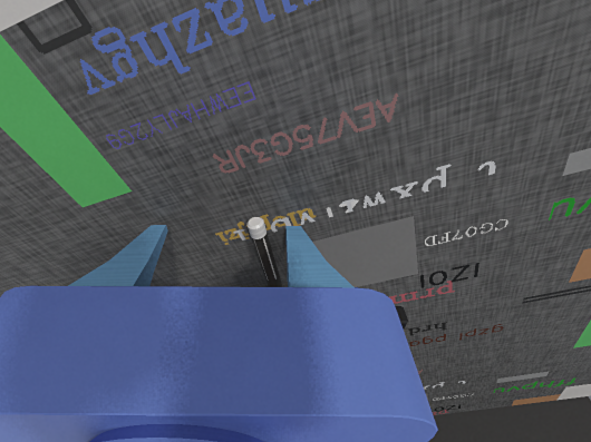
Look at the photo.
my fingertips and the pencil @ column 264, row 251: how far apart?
23 millimetres
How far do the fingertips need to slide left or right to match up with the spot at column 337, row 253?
57 millimetres right
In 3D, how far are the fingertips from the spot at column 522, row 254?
165 millimetres
